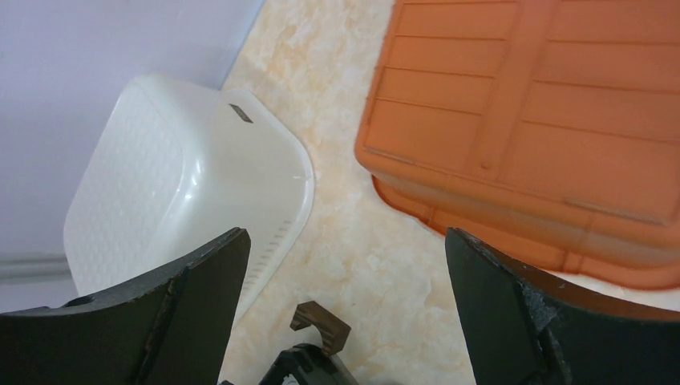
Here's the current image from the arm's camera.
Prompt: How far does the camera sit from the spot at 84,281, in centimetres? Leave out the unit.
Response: 43.0

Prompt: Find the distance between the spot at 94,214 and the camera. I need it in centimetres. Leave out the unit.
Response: 43.5

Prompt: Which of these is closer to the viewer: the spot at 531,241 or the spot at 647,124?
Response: spot at 647,124

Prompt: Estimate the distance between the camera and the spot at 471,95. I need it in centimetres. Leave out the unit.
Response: 23.6

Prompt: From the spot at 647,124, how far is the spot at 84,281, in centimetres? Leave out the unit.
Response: 56.8

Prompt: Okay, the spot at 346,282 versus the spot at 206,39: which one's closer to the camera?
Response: spot at 346,282

